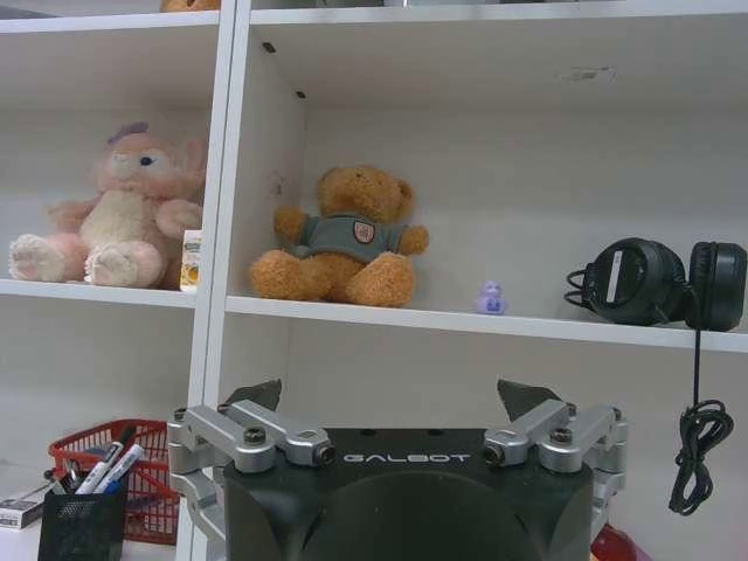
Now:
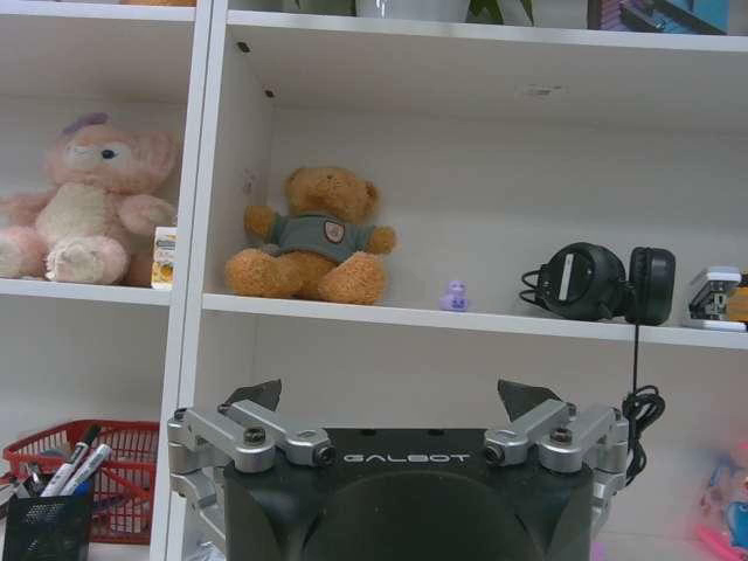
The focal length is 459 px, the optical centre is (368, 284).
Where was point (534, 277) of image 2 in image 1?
[580, 277]
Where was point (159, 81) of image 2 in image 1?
[194, 88]
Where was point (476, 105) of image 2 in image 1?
[515, 95]
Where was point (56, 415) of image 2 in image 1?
[100, 414]
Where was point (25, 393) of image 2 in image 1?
[76, 392]
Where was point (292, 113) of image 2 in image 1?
[325, 114]
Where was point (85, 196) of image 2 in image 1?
[125, 203]
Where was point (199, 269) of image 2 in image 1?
[223, 271]
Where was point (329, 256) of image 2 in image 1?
[357, 257]
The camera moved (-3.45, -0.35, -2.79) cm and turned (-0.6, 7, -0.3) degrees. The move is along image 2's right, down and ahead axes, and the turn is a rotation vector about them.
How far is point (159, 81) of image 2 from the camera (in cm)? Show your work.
In image 1: (194, 88)
Lens distortion: small
Without the rotation = (194, 88) rotated by (0.6, -7, 0.3) degrees = (127, 70)
Disparity in x = 127 - 159 = -32 px
Pixels from centre = 127 - 368 = -241 px
Depth = (focal length × move right - pixels from centre × move ahead) / disparity = (459 × (-3.45) - (-241) × (-2.79)) / (-32) = (-1583.55 - 672.39) / (-32) = -2255.94 / (-32) = 70.5 cm
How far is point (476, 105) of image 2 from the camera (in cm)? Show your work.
In image 1: (515, 95)
Lens distortion: small
Without the rotation = (515, 95) rotated by (0.6, -7, 0.3) degrees = (457, 96)
Disparity in x = 457 - 476 = -19 px
Pixels from centre = 457 - 368 = 89 px
Depth = (focal length × move right - pixels from centre × move ahead) / disparity = (459 × (-3.45) - 89 × (-2.79)) / (-19) = (-1583.55 - (-248.31)) / (-19) = -1335.24 / (-19) = 70.3 cm
